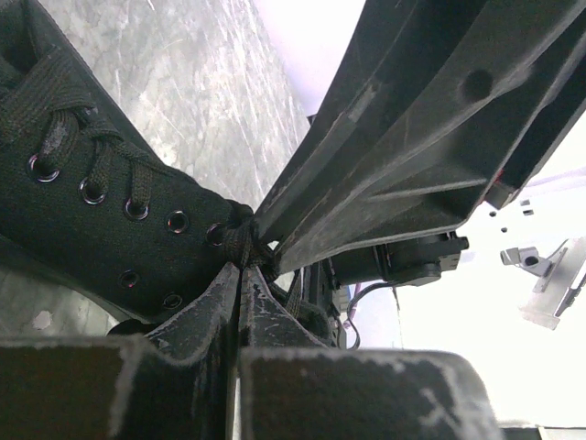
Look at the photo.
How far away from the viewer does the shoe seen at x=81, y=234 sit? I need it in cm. 12.0 centimeters.
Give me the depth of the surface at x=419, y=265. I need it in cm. 41.2 centimeters.
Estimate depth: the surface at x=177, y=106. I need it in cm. 26.7 centimeters.
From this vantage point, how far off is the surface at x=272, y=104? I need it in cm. 46.5 centimeters.
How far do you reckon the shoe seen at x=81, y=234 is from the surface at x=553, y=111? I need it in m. 0.159 meters.
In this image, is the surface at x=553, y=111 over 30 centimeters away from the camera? Nope.
